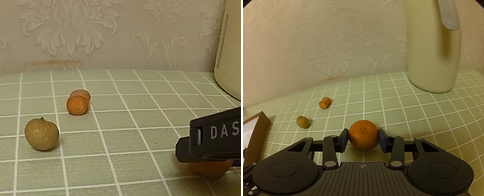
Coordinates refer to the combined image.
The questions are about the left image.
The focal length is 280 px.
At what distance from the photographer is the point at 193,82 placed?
15.09 inches

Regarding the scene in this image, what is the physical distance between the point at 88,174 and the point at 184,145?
0.075 meters

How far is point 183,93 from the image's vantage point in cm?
34.9

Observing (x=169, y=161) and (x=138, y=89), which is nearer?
(x=169, y=161)

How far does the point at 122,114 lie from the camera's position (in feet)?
0.930

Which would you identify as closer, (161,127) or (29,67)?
(161,127)

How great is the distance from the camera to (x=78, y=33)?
0.374 meters

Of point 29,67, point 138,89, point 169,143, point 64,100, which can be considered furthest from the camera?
point 29,67

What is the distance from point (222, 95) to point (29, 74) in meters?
0.255

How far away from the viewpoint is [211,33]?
16.81 inches

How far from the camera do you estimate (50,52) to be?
37.5 cm

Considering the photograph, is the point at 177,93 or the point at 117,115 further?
the point at 177,93

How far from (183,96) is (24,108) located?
7.49 inches

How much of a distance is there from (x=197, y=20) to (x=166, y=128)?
8.64 inches

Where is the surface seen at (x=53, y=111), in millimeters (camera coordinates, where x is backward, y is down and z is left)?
(-274, 13, 67)

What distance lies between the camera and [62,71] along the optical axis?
1.180ft

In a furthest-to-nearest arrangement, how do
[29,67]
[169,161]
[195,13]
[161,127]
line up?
[195,13], [29,67], [161,127], [169,161]

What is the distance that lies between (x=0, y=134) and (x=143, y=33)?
0.254 metres

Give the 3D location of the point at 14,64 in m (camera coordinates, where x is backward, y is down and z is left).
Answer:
(-0.366, -0.050, 0.145)

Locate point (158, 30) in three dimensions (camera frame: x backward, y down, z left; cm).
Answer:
(-40.4, -10.0, -6.0)

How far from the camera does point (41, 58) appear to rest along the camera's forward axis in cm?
37.4

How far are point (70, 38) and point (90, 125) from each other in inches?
6.37

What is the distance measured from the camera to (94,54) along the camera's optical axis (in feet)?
1.292
